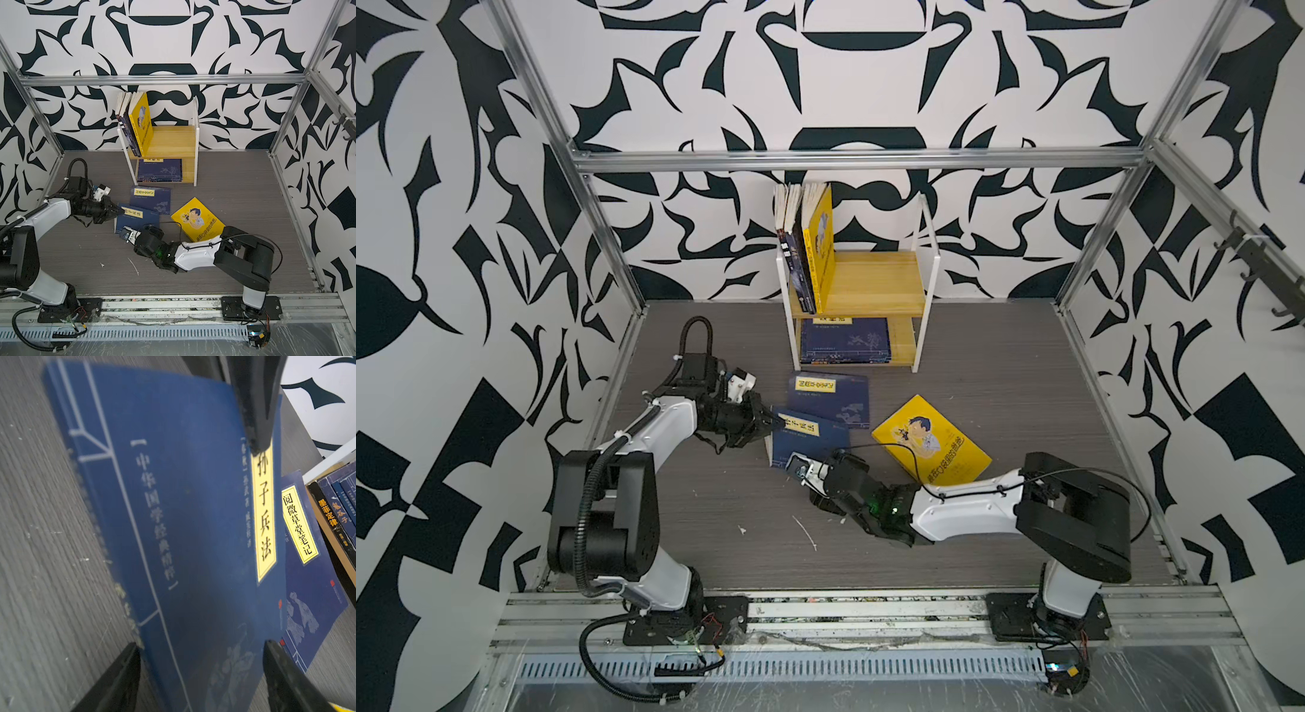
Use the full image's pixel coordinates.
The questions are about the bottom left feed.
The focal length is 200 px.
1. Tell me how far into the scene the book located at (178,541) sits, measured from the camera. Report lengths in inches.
3.0 in, roughly.
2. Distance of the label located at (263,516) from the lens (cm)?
Roughly 11.7 cm.
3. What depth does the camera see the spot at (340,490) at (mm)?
It's roughly 226 mm from the lens.
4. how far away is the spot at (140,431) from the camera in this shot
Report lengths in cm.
Maybe 6.3 cm.
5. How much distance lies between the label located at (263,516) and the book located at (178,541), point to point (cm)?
Estimated: 6.7 cm.
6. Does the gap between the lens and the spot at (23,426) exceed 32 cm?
No.
